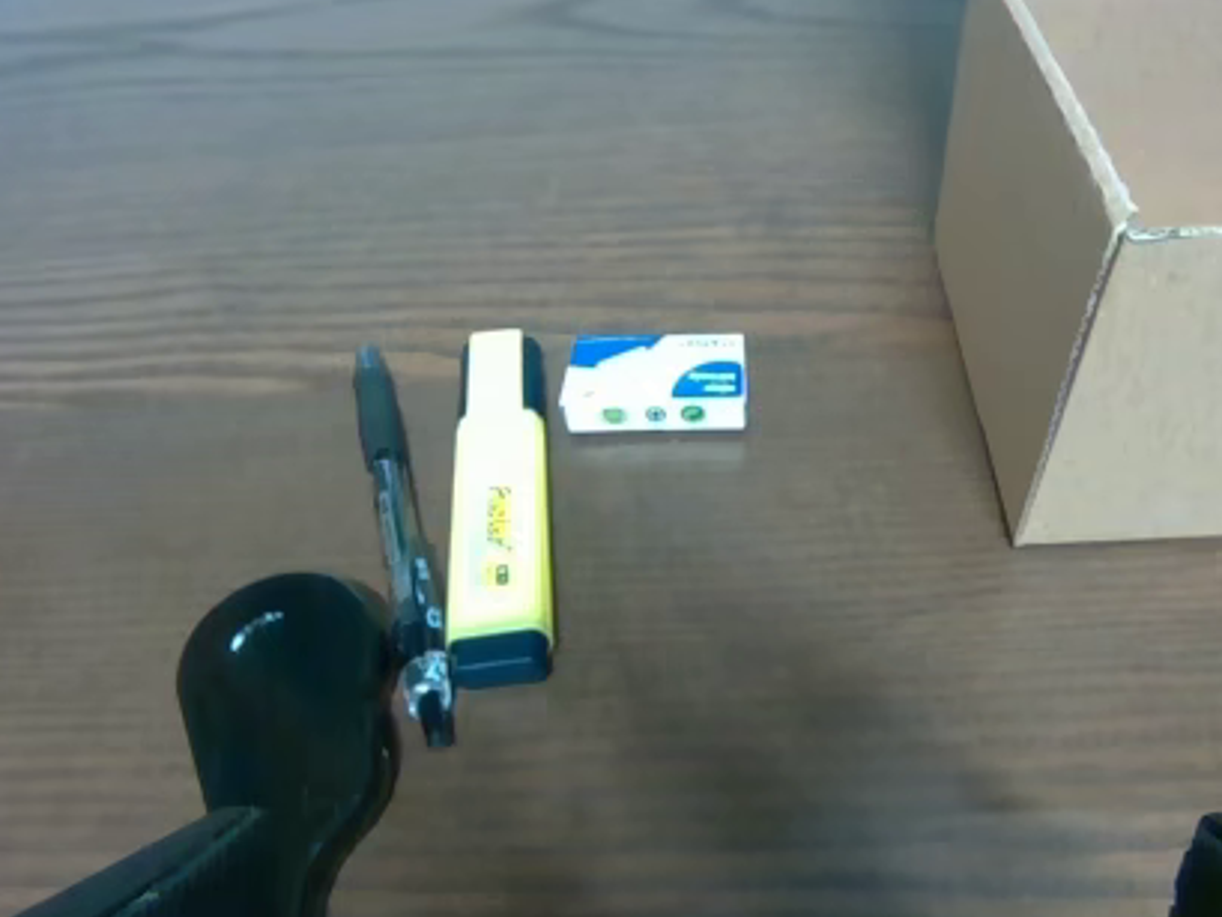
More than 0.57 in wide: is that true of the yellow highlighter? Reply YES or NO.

YES

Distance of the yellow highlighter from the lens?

The depth is 9.8 in.

